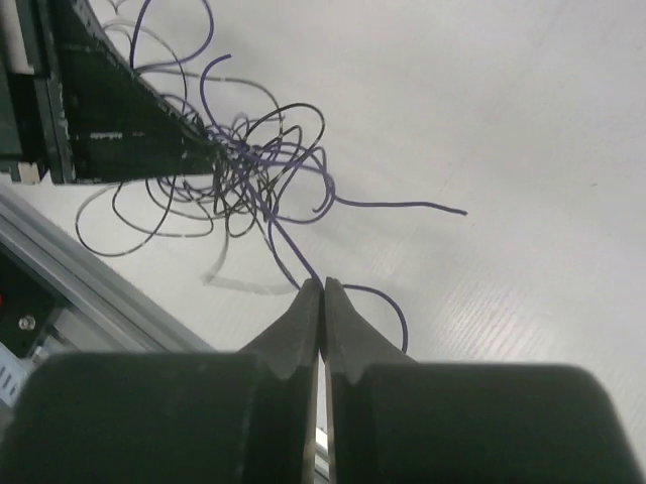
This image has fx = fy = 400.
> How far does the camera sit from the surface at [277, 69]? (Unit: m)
about 0.349 m
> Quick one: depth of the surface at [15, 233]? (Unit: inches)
about 15.3 in
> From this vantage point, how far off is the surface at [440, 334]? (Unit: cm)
about 29.4 cm
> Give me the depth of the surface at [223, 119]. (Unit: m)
about 0.353 m
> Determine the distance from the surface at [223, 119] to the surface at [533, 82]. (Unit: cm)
about 25.7 cm
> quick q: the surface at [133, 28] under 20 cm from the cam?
no
